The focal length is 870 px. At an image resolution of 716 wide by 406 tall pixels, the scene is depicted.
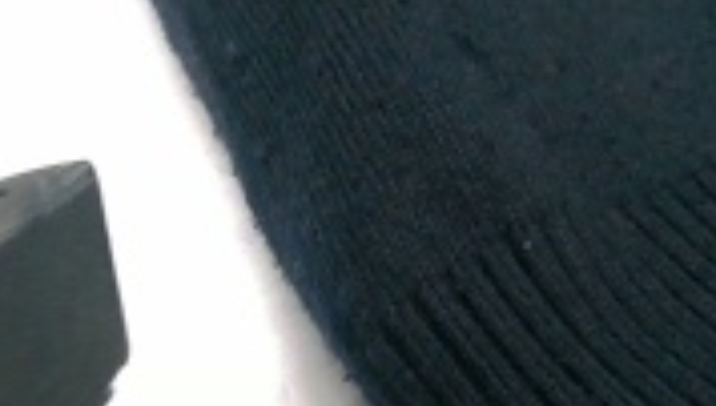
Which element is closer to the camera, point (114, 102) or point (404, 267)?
point (404, 267)

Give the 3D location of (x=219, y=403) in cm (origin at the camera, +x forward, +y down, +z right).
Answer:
(11.9, 2.7, -1.8)

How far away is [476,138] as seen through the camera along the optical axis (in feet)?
0.372

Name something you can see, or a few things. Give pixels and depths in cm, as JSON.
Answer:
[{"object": "ribbed knit", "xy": [673, 74], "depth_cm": 12.2}]

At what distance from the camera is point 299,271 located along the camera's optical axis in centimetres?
11.0

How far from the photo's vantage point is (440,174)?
10.9cm

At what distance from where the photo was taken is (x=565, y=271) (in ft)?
0.325

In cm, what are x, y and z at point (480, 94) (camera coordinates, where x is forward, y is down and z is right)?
(12.0, -1.5, 1.7)

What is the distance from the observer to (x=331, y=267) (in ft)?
0.343

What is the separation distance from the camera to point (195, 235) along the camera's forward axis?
0.133 metres

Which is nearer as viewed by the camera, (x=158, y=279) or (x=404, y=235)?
(x=404, y=235)

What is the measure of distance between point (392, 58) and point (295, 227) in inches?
1.17

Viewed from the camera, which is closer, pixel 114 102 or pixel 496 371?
pixel 496 371

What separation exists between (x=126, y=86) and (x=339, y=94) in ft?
0.168

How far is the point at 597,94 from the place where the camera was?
0.395 ft

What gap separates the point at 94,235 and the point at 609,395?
0.182ft

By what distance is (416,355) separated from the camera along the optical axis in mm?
96
